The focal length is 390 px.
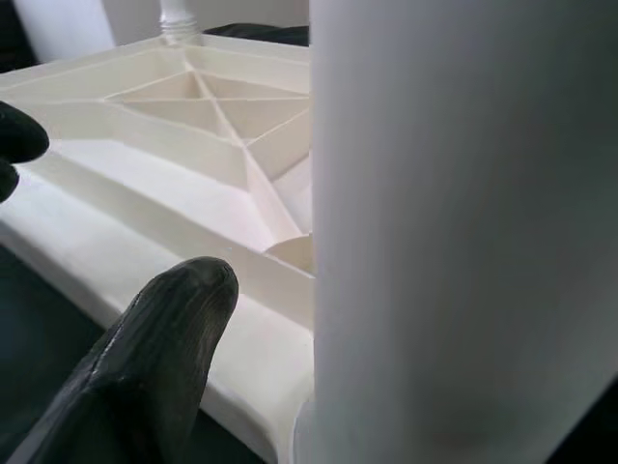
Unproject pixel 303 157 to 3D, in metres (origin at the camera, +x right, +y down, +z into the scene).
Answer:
(-0.003, -0.050, 0.276)

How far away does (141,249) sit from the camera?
180 millimetres

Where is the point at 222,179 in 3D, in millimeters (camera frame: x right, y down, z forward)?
(-55, -31, 249)

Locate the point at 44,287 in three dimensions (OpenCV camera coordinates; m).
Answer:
(-0.129, 0.029, 0.190)

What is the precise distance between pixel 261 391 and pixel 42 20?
107.3cm

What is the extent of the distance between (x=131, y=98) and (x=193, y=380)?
31.1cm

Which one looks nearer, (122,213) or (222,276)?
(222,276)

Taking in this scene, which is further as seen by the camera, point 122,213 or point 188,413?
point 122,213

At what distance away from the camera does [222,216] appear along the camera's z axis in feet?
0.72

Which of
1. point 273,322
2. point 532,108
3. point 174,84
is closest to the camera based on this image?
point 532,108

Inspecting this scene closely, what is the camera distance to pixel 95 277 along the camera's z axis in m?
0.16

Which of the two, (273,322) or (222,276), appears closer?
(222,276)

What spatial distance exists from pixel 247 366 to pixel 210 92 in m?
0.29

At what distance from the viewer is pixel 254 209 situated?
22.4 centimetres

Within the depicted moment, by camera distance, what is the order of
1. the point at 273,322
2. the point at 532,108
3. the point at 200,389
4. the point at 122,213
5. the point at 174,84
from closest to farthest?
1. the point at 532,108
2. the point at 200,389
3. the point at 273,322
4. the point at 122,213
5. the point at 174,84

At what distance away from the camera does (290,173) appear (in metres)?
0.26

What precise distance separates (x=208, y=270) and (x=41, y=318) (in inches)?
5.34

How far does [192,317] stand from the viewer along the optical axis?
71mm

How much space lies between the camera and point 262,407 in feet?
0.38

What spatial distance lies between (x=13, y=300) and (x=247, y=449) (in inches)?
5.43

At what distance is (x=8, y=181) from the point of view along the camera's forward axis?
11.8cm

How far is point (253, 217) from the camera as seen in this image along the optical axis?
0.714ft
